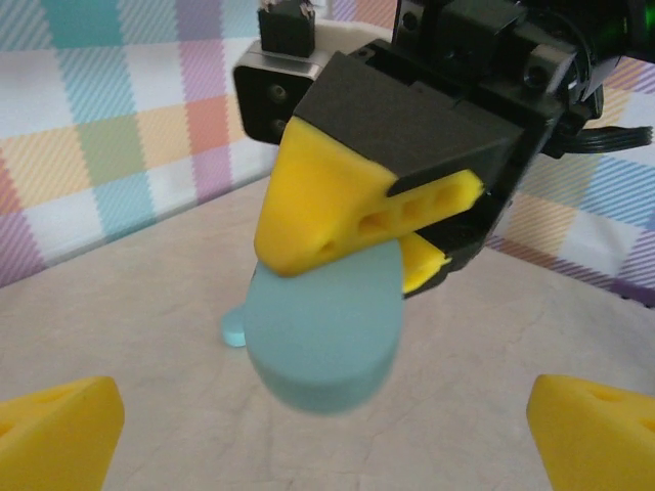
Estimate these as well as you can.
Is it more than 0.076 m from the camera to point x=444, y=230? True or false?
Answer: True.
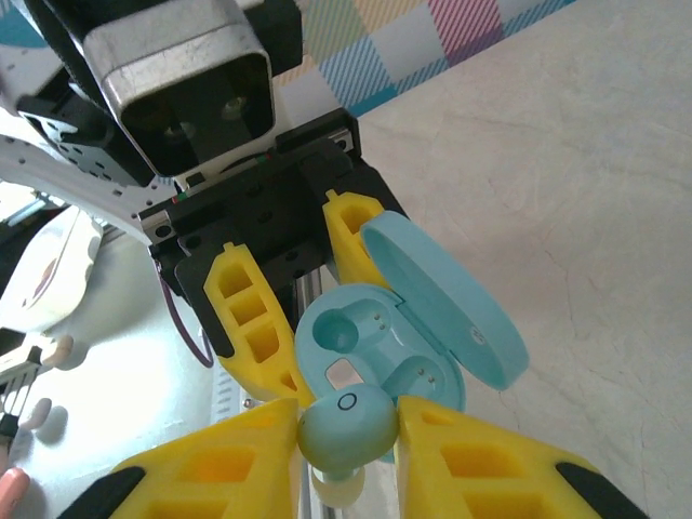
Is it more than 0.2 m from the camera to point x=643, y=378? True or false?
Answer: True.
